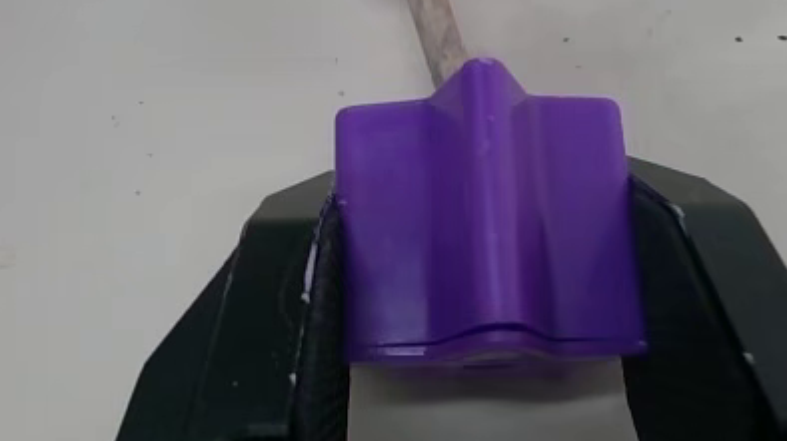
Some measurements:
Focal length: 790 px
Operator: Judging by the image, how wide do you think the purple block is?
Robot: Looks like 1.2 inches.
